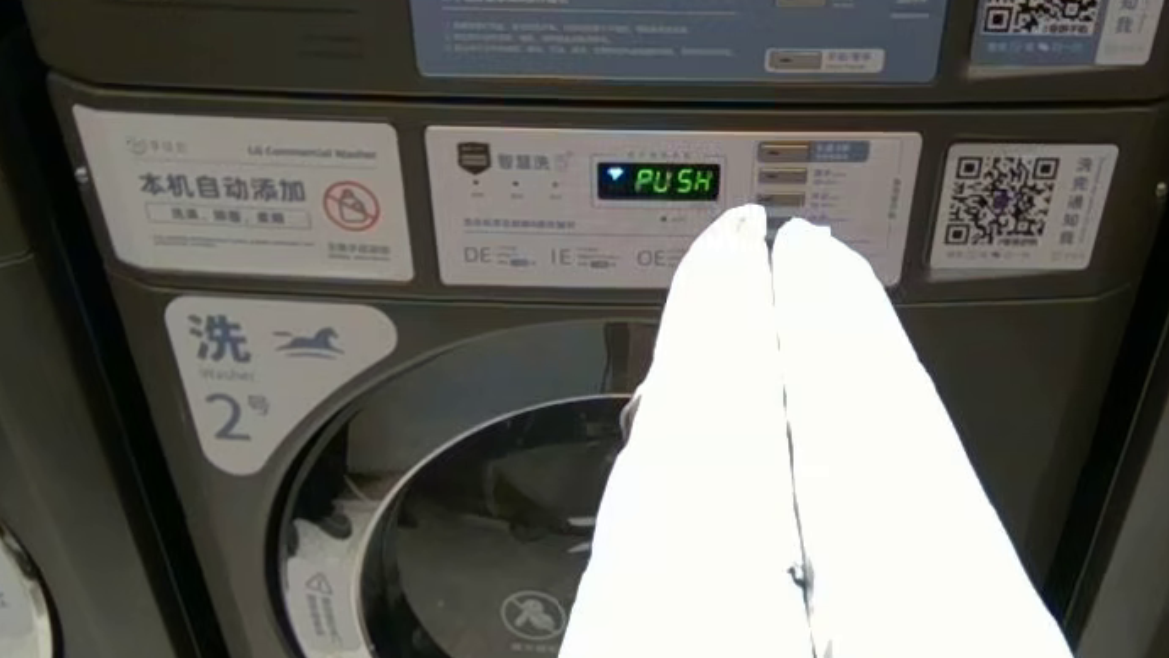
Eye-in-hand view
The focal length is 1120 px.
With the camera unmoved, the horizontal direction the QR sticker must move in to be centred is left.
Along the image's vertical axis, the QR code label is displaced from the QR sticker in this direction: down.
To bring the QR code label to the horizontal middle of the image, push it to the left.
